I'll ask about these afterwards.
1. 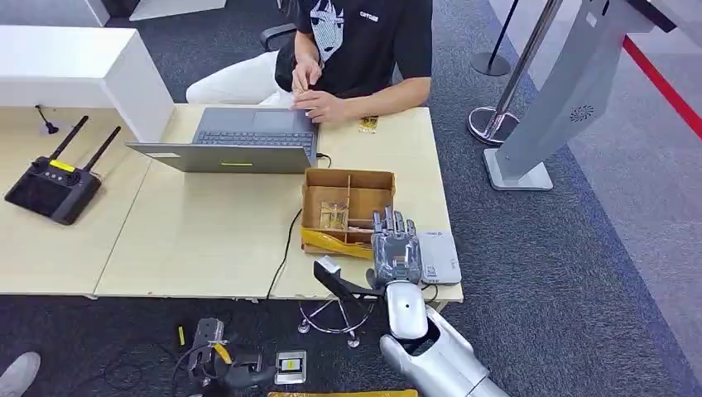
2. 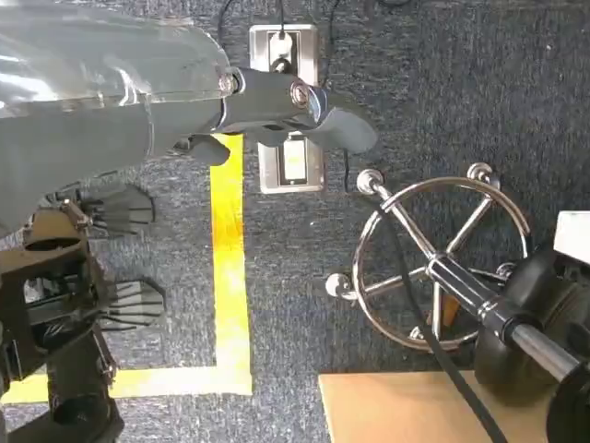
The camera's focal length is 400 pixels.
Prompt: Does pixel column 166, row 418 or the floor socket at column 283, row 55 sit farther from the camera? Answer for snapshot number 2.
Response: pixel column 166, row 418

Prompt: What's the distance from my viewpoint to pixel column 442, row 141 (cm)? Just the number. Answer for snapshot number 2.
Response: 74.7

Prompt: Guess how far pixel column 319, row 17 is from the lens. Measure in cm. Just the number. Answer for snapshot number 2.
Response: 69.1

